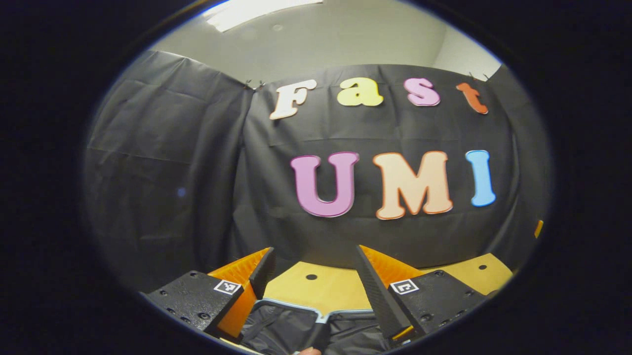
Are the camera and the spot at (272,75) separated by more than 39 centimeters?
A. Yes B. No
A

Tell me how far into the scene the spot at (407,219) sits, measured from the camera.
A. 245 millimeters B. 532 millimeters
B

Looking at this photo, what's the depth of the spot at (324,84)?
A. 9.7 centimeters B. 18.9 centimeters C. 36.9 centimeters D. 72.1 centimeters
D

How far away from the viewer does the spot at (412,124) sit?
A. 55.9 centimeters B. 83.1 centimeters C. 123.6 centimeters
A

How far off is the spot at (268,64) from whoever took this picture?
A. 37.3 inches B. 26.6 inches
A

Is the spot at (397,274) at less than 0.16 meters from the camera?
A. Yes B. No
A

